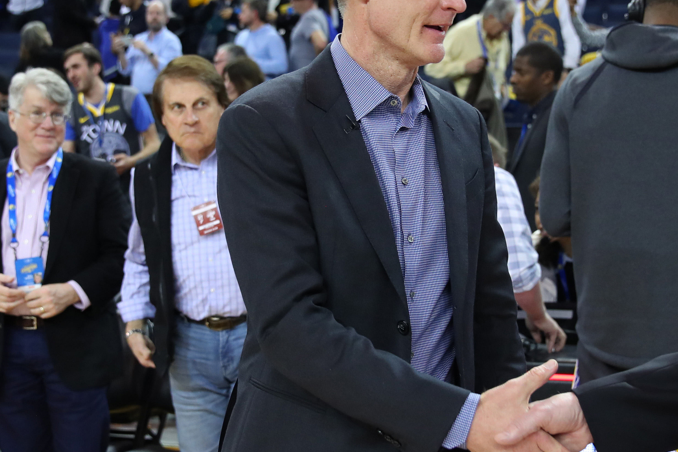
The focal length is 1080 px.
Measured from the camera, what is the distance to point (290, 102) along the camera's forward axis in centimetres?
189

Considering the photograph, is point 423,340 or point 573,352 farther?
point 573,352

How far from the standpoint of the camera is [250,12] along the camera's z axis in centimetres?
850

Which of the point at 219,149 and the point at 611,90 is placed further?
the point at 611,90

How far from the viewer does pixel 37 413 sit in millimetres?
3859

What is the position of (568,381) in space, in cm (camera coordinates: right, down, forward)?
(77, 52, 355)

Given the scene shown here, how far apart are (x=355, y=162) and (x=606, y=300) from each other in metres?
1.32

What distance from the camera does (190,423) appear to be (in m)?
3.55

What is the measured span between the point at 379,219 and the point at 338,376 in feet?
0.92

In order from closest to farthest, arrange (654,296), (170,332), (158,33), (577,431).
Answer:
1. (577,431)
2. (654,296)
3. (170,332)
4. (158,33)

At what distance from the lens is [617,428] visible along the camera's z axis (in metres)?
1.63

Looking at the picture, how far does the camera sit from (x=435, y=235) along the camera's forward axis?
1934 millimetres

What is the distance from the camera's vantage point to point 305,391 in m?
1.84

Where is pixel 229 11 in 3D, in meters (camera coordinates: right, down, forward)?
(-1.02, -2.02, 10.28)

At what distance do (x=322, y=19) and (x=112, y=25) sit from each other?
96.4 inches

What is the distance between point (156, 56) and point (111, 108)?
206 centimetres

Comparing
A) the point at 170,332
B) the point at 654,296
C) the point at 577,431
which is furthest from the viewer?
the point at 170,332

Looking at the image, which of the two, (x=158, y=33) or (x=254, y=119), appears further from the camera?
(x=158, y=33)

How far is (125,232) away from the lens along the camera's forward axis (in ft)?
12.9

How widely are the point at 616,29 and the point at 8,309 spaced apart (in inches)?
85.7

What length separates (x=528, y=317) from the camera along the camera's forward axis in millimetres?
3648

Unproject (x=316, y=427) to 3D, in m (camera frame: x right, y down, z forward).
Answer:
(-0.04, 0.34, 1.82)

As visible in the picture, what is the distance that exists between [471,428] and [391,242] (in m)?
0.34
